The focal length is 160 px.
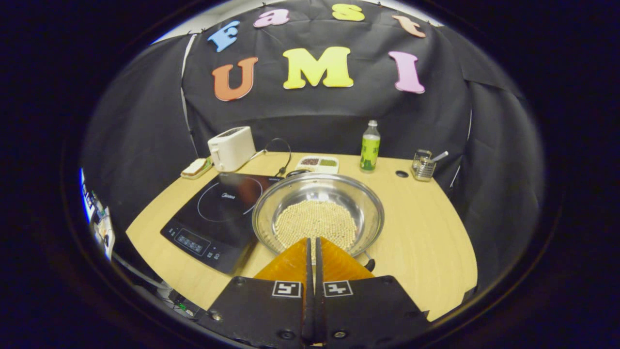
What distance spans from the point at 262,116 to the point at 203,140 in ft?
1.49

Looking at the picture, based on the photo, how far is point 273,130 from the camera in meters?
0.83

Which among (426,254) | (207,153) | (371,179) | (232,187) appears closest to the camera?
(426,254)

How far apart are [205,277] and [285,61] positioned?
3.382 feet

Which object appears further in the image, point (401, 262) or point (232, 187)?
point (232, 187)

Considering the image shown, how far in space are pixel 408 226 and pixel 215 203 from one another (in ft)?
1.60

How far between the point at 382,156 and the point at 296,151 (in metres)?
0.49

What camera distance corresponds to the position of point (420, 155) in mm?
477

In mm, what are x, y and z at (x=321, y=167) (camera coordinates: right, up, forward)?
(42, 47, 605)

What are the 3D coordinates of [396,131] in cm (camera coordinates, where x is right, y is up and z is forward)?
(45.7, 28.3, 70.8)

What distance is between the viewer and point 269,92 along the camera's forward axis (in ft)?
2.32

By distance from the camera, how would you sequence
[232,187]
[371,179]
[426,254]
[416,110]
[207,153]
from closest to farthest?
[426,254] < [232,187] < [371,179] < [416,110] < [207,153]

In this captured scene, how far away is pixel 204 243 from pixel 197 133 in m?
0.90

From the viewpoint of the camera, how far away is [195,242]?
22.6cm

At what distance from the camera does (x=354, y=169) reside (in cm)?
60.6

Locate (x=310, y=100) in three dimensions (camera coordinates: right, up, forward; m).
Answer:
(-0.002, 0.464, 0.723)

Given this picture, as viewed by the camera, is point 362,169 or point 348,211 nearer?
point 348,211

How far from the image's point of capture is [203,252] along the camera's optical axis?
0.21 metres

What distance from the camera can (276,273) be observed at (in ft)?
0.27

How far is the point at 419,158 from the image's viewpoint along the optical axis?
47.4 centimetres

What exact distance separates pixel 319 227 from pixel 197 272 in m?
0.31

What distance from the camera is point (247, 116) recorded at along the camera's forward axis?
0.78m

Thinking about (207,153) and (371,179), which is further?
(207,153)
